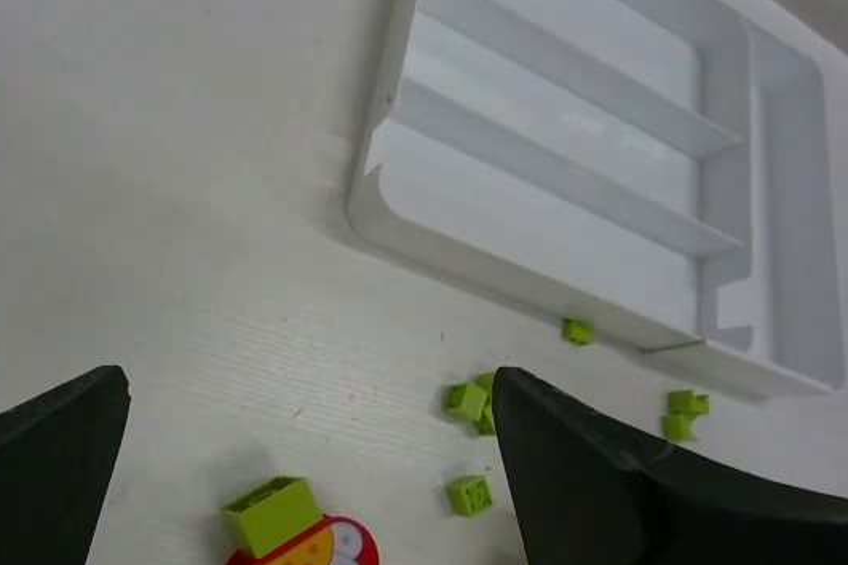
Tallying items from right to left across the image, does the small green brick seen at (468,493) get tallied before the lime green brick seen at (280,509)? Yes
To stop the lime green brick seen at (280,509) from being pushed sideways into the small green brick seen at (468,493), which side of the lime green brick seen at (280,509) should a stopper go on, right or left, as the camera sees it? Right
